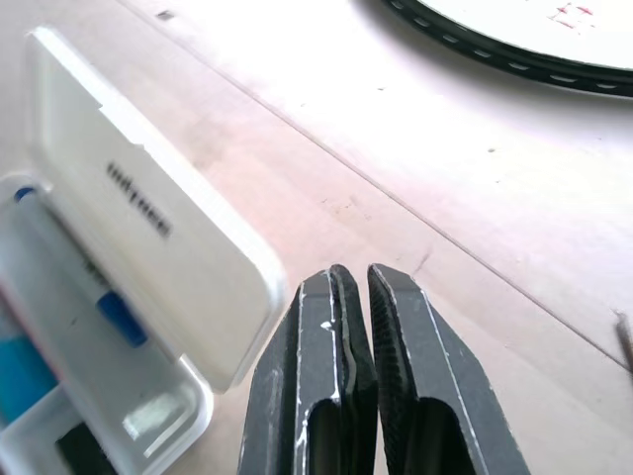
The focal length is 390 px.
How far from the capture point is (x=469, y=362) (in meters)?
0.064

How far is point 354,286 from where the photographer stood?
8.6cm

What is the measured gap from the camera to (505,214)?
9.10 inches

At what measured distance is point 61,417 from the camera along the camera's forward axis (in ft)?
0.605

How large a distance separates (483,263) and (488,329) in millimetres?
38

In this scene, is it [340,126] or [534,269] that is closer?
[534,269]

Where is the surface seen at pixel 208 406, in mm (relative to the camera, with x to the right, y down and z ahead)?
(-50, 79, 184)

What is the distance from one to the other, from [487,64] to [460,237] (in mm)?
131

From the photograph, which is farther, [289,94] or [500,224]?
[289,94]

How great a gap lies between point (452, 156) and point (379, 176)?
5.0 centimetres

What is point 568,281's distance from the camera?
212mm

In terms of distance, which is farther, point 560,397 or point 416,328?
point 560,397

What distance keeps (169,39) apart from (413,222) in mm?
234

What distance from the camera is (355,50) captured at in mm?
287

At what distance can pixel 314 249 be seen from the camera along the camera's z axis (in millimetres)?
222

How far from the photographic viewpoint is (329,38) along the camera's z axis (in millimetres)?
293

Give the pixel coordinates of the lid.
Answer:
[149,219]

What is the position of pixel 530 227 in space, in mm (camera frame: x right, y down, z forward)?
(127, -8, 227)
